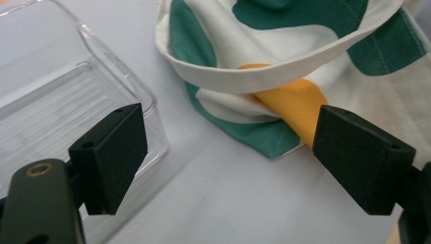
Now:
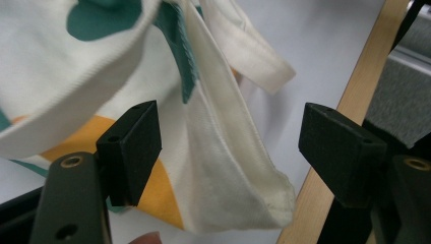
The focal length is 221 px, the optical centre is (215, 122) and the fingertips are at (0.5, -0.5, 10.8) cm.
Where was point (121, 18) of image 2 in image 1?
[281, 19]
